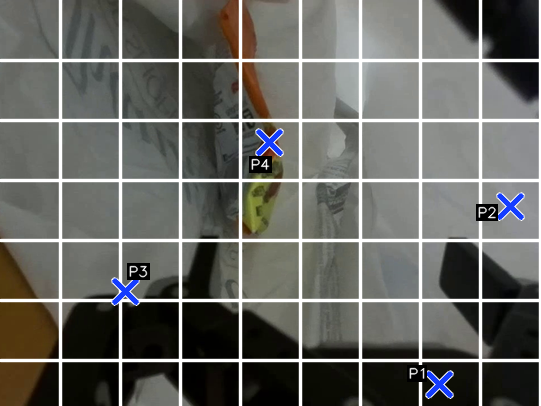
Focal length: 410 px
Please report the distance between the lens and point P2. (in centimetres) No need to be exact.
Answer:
approximately 20 cm
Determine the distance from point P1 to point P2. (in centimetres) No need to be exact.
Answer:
approximately 15 cm
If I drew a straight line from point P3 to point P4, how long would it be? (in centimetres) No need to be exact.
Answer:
approximately 10 cm
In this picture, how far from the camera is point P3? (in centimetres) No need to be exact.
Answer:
approximately 16 cm
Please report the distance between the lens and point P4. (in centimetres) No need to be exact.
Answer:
approximately 20 cm
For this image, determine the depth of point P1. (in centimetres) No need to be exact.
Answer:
approximately 9 cm
